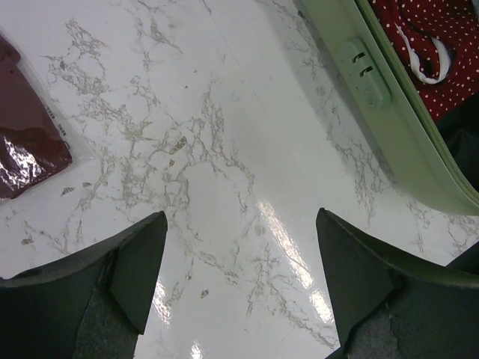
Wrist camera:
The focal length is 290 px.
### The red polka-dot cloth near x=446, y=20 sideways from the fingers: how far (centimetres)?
right: 22.2cm

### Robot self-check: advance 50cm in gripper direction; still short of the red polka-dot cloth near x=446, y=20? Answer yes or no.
no

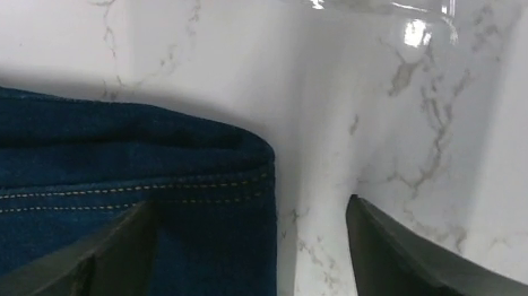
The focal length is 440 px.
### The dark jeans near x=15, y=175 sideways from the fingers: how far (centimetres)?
left: 9.1cm

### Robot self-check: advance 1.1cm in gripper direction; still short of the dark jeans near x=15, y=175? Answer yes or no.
yes

